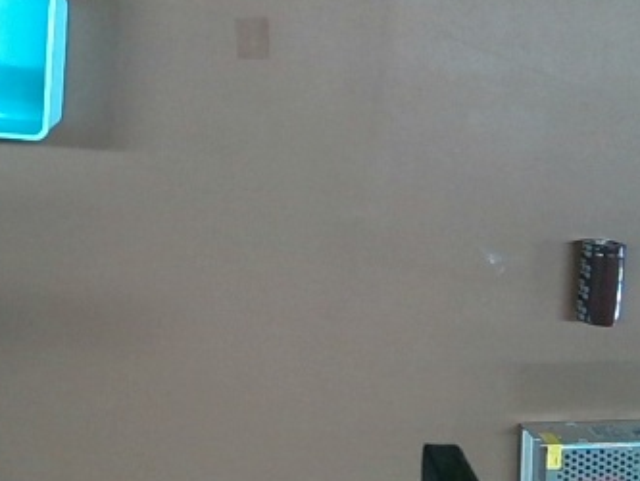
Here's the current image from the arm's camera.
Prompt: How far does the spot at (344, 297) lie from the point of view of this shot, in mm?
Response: The range from the camera to the spot at (344, 297) is 573 millimetres.

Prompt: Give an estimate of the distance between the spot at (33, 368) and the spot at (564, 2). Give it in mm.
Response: In the real scene, the spot at (33, 368) and the spot at (564, 2) are separated by 480 millimetres, point to point.

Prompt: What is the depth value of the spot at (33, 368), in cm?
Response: Seen from the camera, the spot at (33, 368) lies at a depth of 55 centimetres.

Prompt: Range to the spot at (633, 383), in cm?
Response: The distance from the camera to the spot at (633, 383) is 62 centimetres.

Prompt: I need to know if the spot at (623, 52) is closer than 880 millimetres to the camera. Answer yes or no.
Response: yes

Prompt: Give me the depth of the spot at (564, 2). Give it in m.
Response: From the lens, the spot at (564, 2) is about 0.55 metres away.

